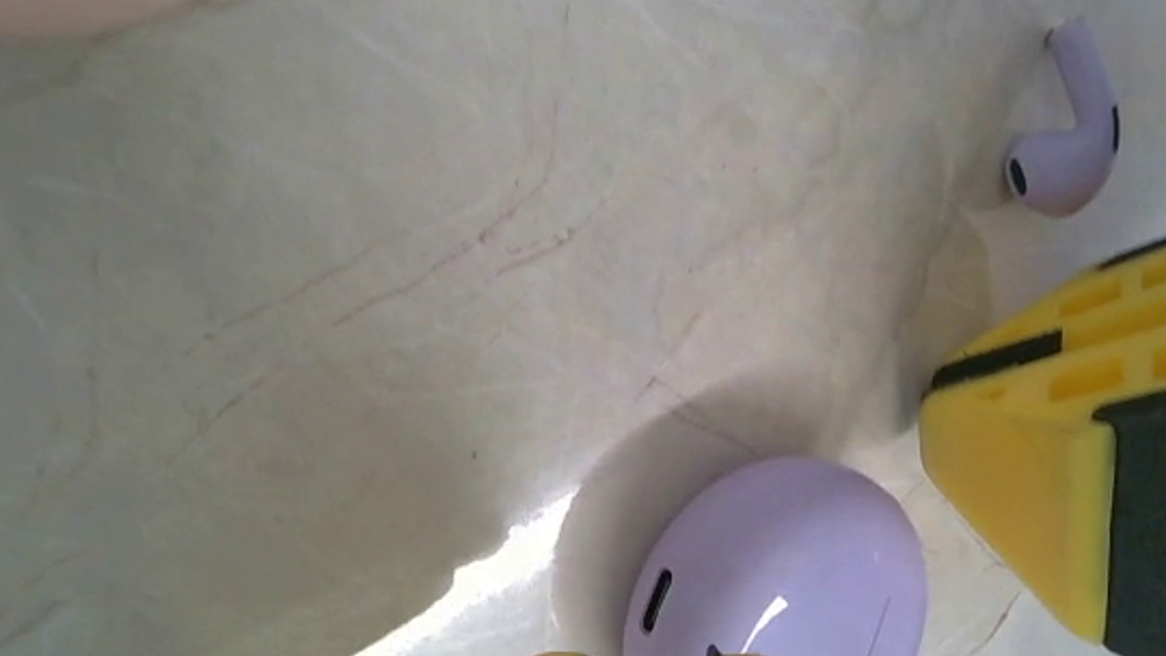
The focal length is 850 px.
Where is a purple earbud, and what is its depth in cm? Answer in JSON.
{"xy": [1054, 169], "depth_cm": 14.0}
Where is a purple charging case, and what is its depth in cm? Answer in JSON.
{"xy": [791, 564], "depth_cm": 11.1}
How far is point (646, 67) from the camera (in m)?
0.103
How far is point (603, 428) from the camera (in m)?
0.111
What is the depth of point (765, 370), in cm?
12.5
